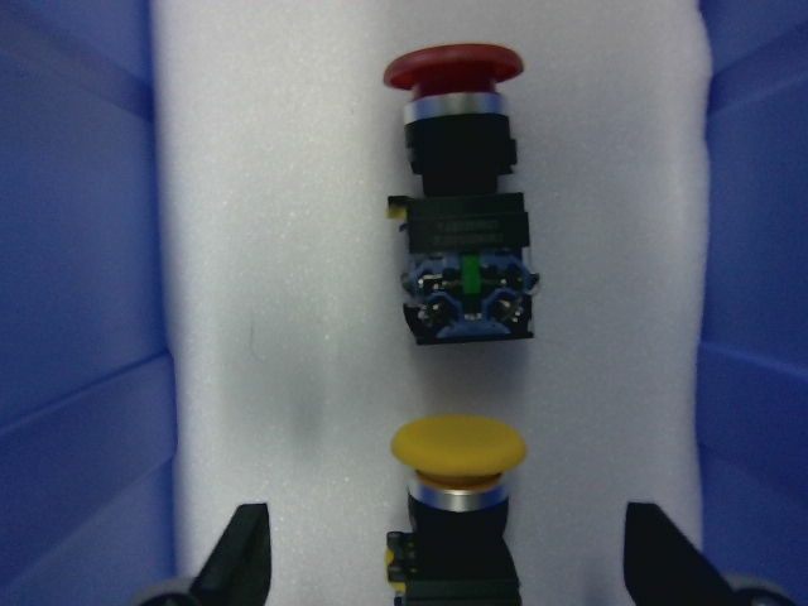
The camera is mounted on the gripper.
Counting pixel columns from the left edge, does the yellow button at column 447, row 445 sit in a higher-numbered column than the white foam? yes
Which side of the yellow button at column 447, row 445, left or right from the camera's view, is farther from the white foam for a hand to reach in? right
